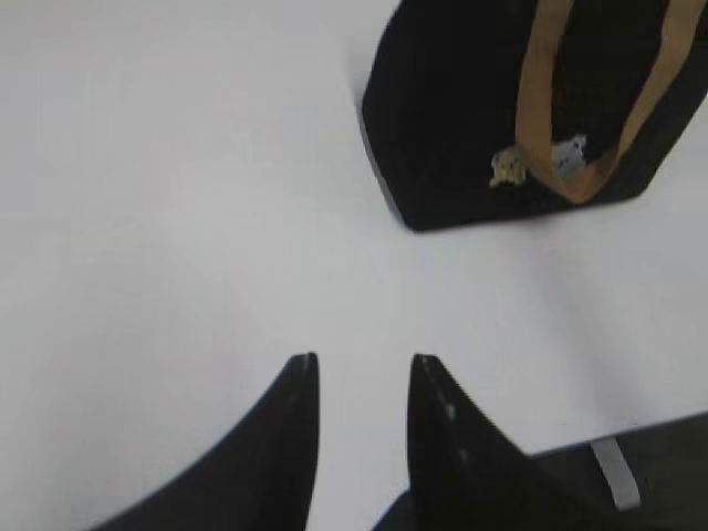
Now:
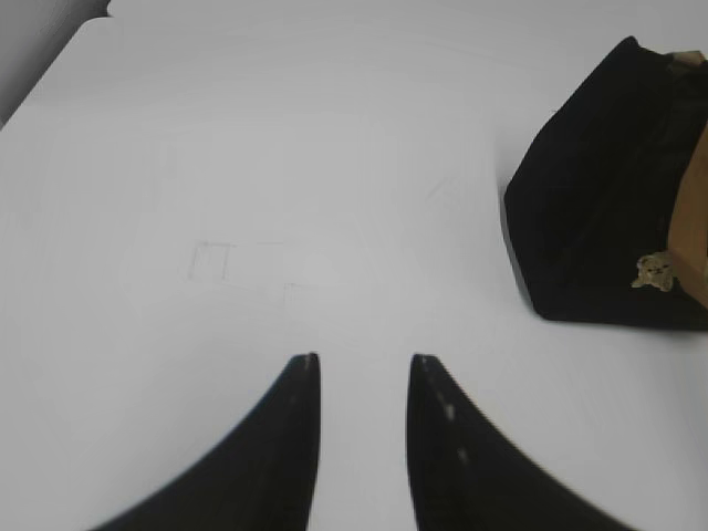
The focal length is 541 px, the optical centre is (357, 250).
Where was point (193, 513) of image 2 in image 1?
on the gripper
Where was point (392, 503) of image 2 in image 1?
hidden
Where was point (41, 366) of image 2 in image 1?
out of view
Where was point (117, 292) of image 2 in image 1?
out of view
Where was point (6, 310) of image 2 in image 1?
out of view
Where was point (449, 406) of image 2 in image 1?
on the gripper
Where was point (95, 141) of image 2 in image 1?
out of view
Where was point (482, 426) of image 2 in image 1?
on the gripper
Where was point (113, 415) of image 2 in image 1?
out of view
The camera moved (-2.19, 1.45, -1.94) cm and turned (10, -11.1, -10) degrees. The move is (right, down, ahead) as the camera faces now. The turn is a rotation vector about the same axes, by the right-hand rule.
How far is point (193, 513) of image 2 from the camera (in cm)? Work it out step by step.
Match in image 1: it moves with the camera, so can't triangulate
Depth by eye ≈ 6.3 cm
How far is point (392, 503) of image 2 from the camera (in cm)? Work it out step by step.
Match in image 1: hidden, so can't triangulate
Depth by eye ≈ 26.5 cm
